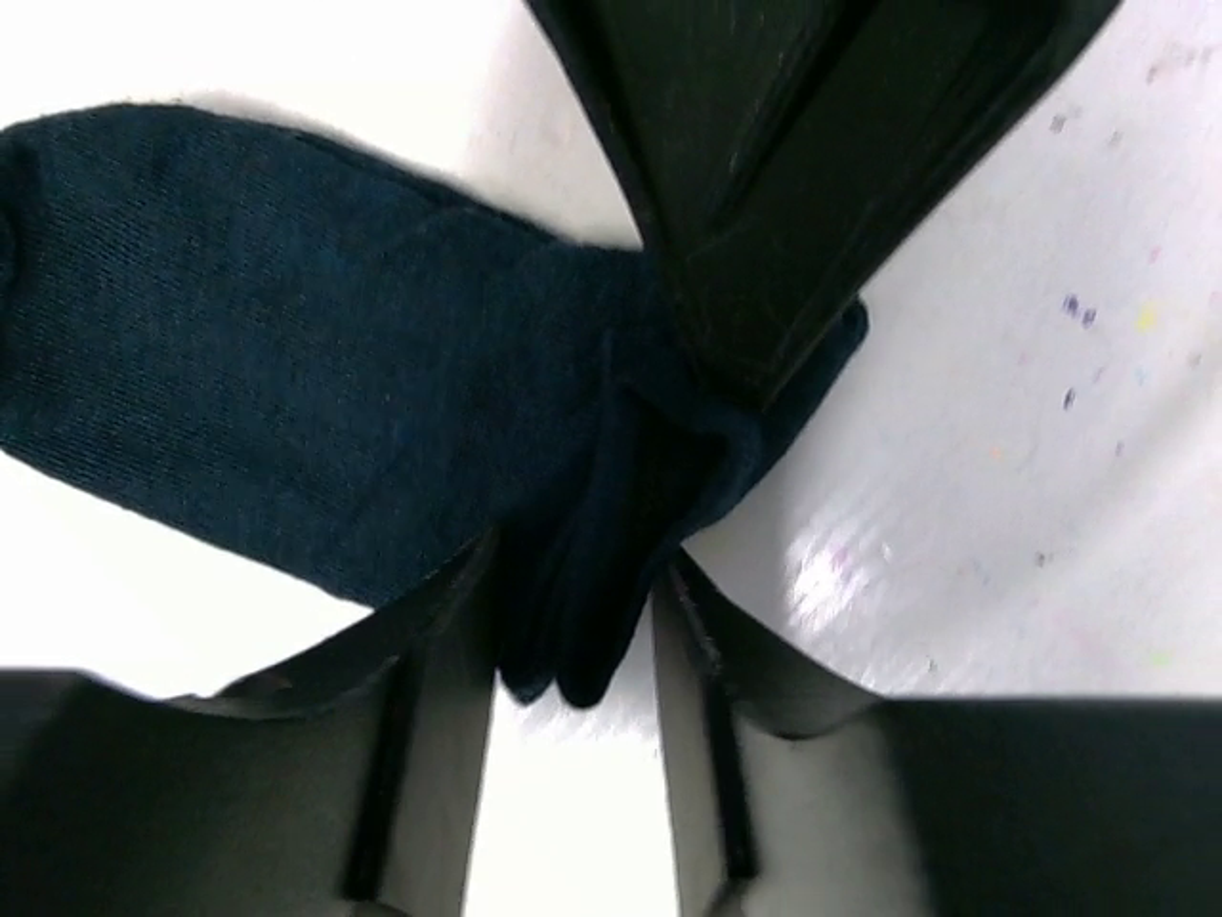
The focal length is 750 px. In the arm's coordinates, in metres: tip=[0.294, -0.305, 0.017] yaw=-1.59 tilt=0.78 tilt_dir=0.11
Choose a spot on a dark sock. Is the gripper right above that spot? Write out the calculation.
Dark sock: pixel (289, 383)
Where the gripper would land: (578, 552)
Offset right in the image ≈ -0.058 m
Offset up in the image ≈ 0.034 m
Image right, in the arm's axes = (cos(yaw), sin(yaw)) = (cos(-1.59), sin(-1.59)) = (-0.019, -1.000)
Image up, in the arm's axes = (-sin(yaw), cos(yaw)) = (1.000, -0.019)
Move = offset right × image right + offset up × image up = -0.058 × (-0.019, -1.000) + 0.034 × (1.000, -0.019) = (0.035, 0.057) m
Goal = tip + move = (0.294, -0.305) + (0.035, 0.057) = (0.329, -0.248) m
Length of the move = √(0.035² + 0.057²) = 0.067 m
Lined up (within 0.02 m)? 0.067 ≥ 0.02, so no
